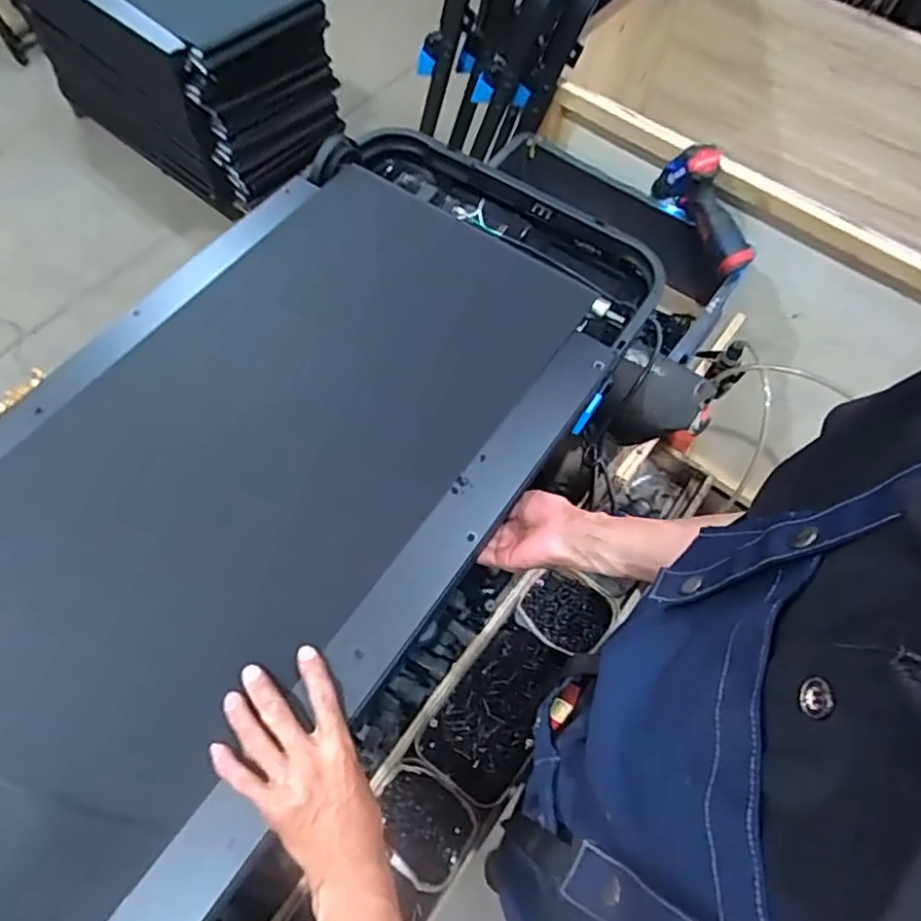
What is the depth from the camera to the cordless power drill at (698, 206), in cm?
102.7
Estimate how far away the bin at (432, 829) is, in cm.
76.0
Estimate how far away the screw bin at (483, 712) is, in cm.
84.2
